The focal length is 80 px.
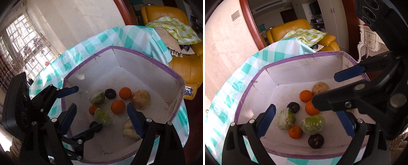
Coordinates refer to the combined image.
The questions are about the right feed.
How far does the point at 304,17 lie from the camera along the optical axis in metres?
2.34

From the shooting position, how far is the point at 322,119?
154 mm

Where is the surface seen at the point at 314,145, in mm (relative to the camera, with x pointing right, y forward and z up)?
(20, 137, -143)

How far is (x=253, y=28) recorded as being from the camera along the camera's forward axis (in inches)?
16.87

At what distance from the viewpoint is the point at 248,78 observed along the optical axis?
34.6 centimetres

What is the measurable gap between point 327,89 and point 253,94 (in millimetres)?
251

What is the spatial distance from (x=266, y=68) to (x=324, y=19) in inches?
87.85

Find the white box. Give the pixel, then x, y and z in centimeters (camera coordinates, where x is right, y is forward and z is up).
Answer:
[294, 71], at (-4.5, 28.8, 4.6)

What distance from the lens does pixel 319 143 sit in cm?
14.0

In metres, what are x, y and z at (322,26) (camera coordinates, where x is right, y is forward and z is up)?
(0.511, 1.964, 1.790)

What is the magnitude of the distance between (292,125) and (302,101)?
8.6cm

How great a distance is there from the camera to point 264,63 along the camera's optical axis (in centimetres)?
35.5

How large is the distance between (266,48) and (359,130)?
42.2cm

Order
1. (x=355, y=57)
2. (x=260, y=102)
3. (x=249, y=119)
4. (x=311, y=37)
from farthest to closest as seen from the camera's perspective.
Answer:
(x=355, y=57) → (x=311, y=37) → (x=260, y=102) → (x=249, y=119)

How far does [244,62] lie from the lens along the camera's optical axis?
35.1cm

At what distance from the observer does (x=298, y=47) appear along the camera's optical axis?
0.26 m

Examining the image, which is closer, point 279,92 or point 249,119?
point 249,119

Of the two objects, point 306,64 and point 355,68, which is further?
point 306,64
